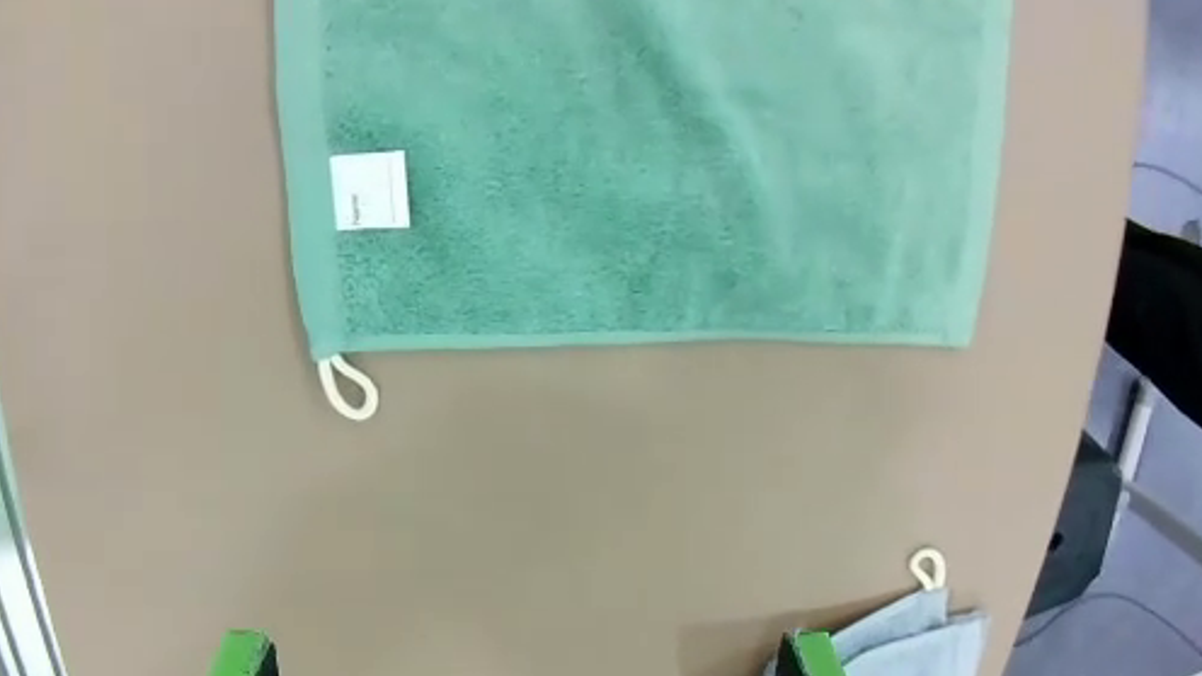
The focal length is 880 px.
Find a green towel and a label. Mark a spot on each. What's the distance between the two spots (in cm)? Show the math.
Green towel: at (650, 76), depth ~ 34.3 cm
Label: at (369, 195), depth ~ 34.7 cm
Offset across the image ~ 12.7 cm
Depth offset = 34.7 - 34.3 = 0.4 cm
Straight-line distance = sqrt(offset across the image**2 + depth offset**2) = sqrt(12.7**2 + 0.4**2) = 12.7 cm
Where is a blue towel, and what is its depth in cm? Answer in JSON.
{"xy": [905, 657], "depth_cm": 48.8}
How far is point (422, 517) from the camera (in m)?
0.41
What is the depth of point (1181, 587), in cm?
192.8
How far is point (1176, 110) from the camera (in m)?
1.33
